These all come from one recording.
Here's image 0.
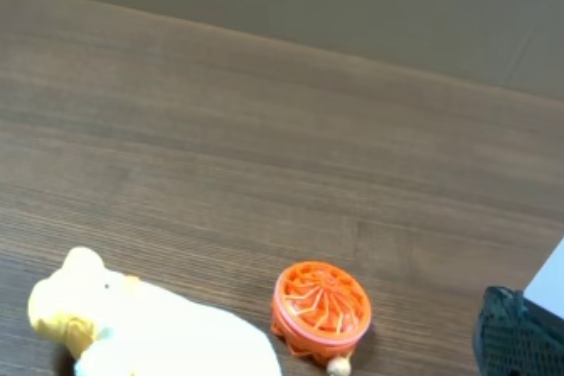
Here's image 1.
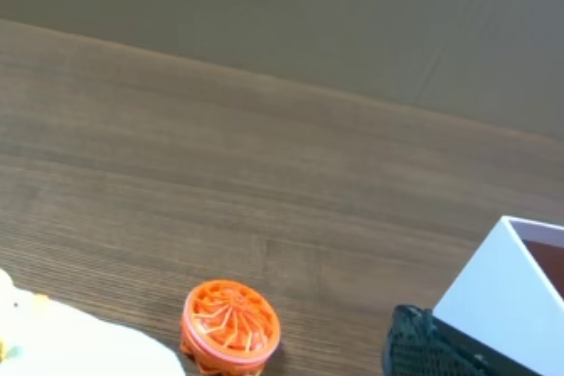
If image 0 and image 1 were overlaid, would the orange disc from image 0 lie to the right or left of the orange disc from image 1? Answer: right
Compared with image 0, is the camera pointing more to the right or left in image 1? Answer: right
